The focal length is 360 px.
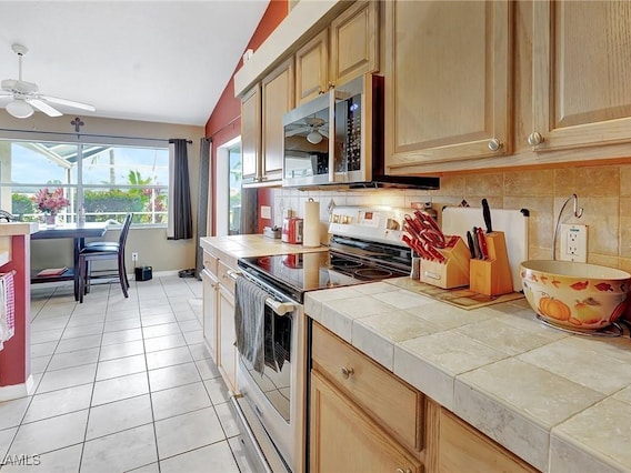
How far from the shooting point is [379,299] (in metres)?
1.13

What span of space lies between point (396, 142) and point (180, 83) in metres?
3.86

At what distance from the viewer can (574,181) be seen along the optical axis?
3.42 feet

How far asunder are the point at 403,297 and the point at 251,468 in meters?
1.13

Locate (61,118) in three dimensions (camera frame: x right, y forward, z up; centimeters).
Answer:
(-334, 476, 156)

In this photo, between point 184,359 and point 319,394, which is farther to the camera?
point 184,359

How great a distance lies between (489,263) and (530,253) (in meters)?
0.14

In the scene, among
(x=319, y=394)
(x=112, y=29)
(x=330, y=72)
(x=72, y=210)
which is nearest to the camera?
(x=319, y=394)

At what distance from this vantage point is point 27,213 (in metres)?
4.79

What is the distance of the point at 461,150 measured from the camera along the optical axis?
3.40 ft

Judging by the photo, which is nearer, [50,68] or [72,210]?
[50,68]

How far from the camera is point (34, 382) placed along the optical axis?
2326 millimetres

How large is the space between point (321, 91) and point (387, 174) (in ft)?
2.14

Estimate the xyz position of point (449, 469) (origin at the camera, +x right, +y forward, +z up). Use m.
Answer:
(0.26, 0.69, -0.45)

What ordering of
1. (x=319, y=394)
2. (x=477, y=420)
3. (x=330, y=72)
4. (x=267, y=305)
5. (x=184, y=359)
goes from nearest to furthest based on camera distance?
(x=477, y=420), (x=319, y=394), (x=267, y=305), (x=330, y=72), (x=184, y=359)

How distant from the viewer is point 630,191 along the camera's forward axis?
0.92 m

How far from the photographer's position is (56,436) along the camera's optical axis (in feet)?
5.93

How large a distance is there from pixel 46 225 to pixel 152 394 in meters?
3.42

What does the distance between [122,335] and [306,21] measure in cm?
287

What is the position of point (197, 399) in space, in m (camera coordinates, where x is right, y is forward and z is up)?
(-0.71, 2.17, -0.98)

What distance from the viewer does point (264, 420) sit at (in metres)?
1.54

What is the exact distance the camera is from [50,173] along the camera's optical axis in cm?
488
